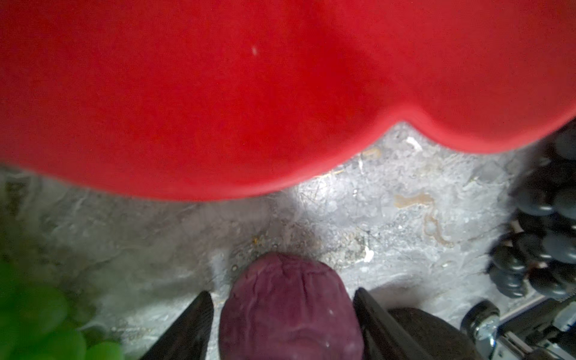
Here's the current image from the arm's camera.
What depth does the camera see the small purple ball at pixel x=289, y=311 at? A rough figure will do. ~70 mm.
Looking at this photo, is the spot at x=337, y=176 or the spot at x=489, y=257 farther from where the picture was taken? The spot at x=489, y=257.
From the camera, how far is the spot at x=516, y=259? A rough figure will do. ~148 mm.
